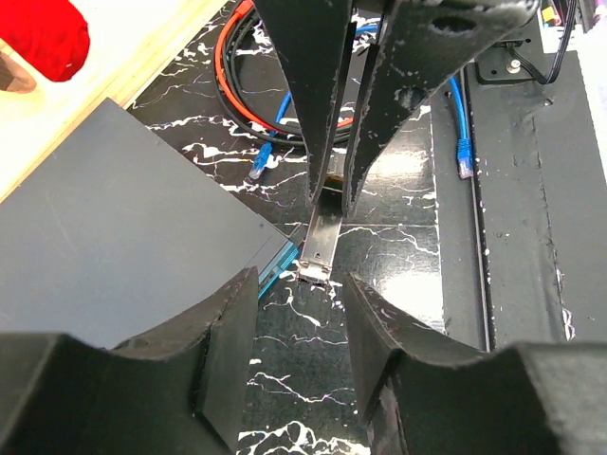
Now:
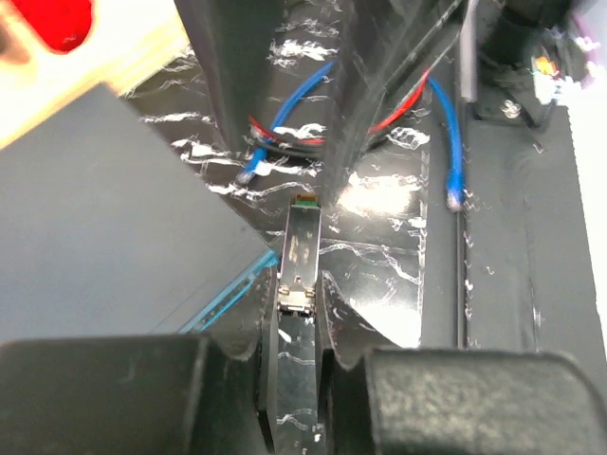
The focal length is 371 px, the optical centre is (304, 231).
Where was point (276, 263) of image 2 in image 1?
[297, 254]
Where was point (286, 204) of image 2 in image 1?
[300, 193]
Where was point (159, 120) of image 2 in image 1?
[166, 127]
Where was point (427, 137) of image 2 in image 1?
[429, 107]
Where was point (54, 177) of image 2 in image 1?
[78, 199]
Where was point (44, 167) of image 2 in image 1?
[67, 190]
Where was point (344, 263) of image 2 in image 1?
[364, 246]
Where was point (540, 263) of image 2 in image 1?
[557, 220]
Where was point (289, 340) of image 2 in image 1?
[319, 325]
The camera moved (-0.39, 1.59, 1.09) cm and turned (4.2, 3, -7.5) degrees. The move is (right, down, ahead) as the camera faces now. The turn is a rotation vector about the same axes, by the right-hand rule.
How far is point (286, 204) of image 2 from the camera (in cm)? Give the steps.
In image 1: (300, 193)
Lens distortion: small
With the camera's turn undone = (300, 193) rotated by (-4.2, -3, 7.5) degrees = (284, 219)
Shift in y = 219 - 204 = 15 px
Pixels from centre = 219 - 231 = -12 px
Depth = (focal length * move down - pixels from centre * move ahead) / shift = (371 * 1.59 - (-12) * 1.09) / 15 = (589.89 - (-13.08)) / 15 = 602.97 / 15 = 40.2 cm
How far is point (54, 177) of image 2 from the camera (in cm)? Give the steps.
In image 1: (78, 199)
Lens distortion: small
With the camera's turn undone = (78, 199) rotated by (-4.2, -3, 7.5) degrees = (57, 194)
Shift in y = 194 - 177 = 17 px
Pixels from centre = 194 - 231 = -37 px
Depth = (focal length * move down - pixels from centre * move ahead) / shift = (371 * 1.59 - (-37) * 1.09) / 17 = (589.89 - (-40.33)) / 17 = 630.22 / 17 = 37.1 cm
